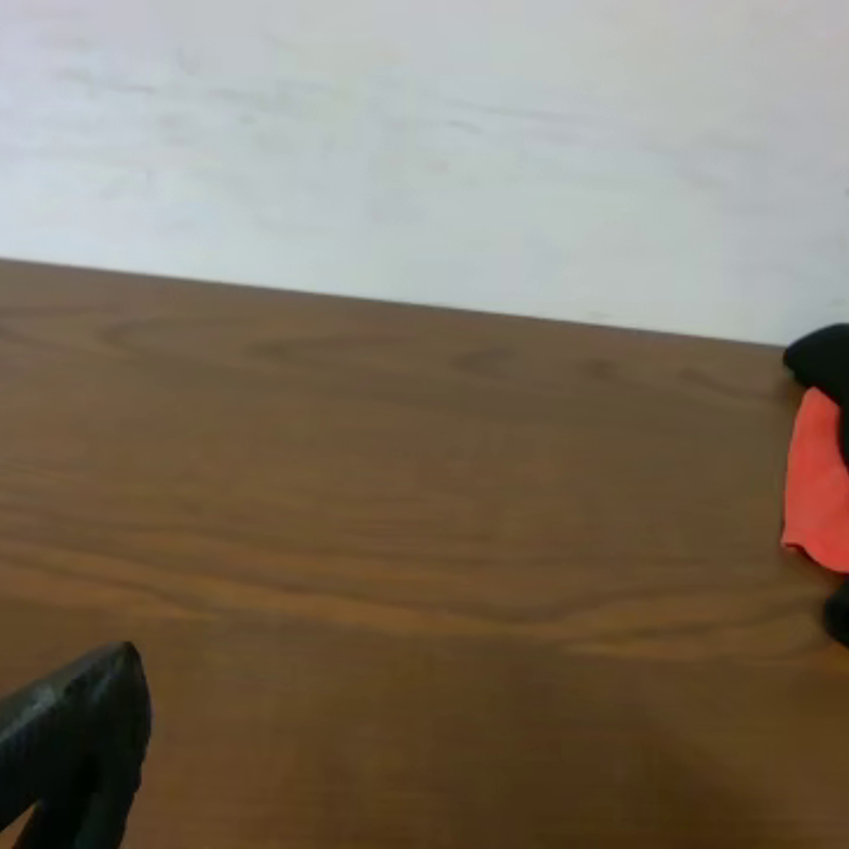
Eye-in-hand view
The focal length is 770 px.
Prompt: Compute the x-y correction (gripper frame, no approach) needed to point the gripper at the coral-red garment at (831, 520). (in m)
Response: It's 0.168 meters to the right and 0.148 meters down in the gripper's frame.

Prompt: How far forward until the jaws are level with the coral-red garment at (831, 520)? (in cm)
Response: Something like 28.2 centimeters.

